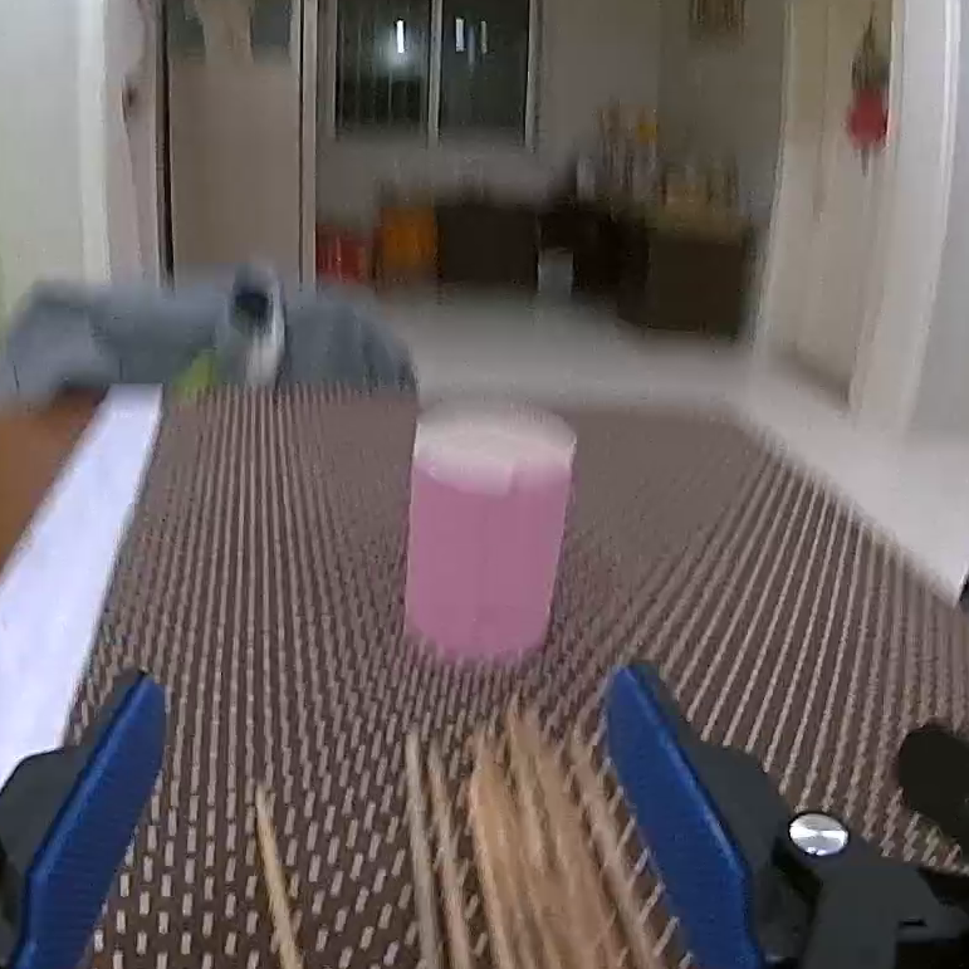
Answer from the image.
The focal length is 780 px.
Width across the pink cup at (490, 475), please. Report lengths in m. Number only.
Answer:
0.076
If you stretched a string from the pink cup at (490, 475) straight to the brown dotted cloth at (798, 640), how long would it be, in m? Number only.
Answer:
0.228
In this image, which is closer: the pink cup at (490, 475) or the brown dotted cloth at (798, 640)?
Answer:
pink cup
